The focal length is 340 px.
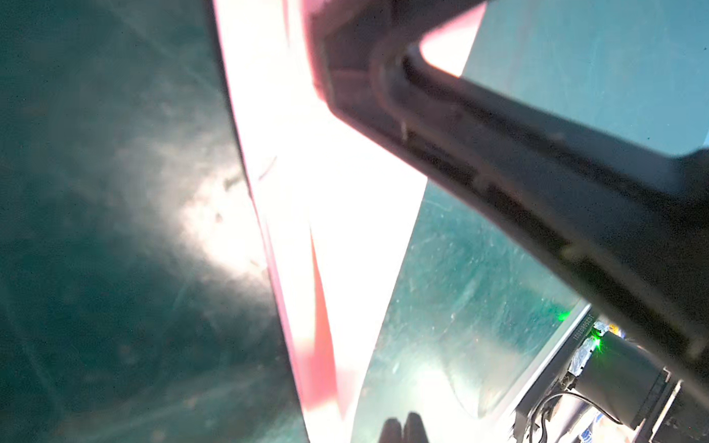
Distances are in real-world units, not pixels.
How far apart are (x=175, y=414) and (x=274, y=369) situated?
0.020 m

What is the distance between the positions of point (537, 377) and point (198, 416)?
0.288 metres

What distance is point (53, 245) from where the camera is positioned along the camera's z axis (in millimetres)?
53

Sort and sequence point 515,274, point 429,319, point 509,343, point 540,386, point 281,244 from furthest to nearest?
1. point 540,386
2. point 509,343
3. point 515,274
4. point 429,319
5. point 281,244

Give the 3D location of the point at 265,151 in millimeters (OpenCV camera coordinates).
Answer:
(-15, -11, 63)

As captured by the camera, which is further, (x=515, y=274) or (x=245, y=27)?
(x=515, y=274)

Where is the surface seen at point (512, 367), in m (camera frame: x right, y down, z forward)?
(0.106, 0.091, 0.217)

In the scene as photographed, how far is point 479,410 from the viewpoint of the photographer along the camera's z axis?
0.207 metres

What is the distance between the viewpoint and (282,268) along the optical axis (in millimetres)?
75

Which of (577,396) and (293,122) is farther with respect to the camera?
(577,396)

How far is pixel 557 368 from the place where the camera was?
10.87 inches

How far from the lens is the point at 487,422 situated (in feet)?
0.759

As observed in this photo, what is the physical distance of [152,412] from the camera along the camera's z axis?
7.2 cm

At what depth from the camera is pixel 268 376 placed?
8.6 cm

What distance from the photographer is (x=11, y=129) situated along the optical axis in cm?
4.6

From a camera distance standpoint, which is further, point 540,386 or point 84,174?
point 540,386

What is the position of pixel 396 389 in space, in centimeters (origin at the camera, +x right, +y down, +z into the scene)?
(1.7, 5.9, 12.9)

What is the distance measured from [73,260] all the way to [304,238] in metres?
0.035

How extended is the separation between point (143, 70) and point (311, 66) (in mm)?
24

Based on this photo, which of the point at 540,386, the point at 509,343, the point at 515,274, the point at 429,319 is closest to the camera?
the point at 429,319

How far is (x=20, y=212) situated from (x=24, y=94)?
14 millimetres

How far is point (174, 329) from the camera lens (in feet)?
0.221
